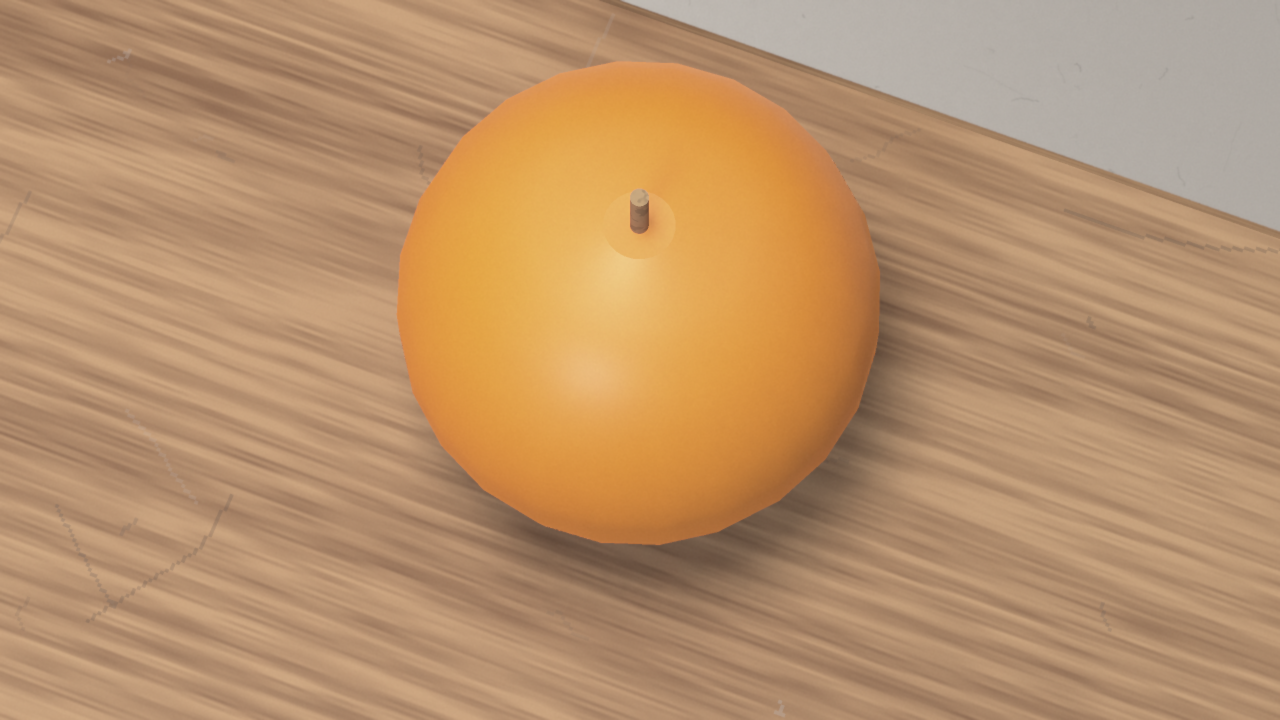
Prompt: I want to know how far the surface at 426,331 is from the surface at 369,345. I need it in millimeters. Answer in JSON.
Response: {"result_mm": 48}

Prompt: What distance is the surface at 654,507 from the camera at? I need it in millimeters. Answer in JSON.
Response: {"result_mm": 583}

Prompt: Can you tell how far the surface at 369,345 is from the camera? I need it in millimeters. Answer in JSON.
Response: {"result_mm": 632}

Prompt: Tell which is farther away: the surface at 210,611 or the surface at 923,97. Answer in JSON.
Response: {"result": "surface at 923,97"}

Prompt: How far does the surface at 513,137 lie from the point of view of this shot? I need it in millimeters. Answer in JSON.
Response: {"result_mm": 584}

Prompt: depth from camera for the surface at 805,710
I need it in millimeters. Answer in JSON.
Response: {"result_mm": 614}

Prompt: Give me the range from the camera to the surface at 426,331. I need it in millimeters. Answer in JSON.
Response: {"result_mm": 585}

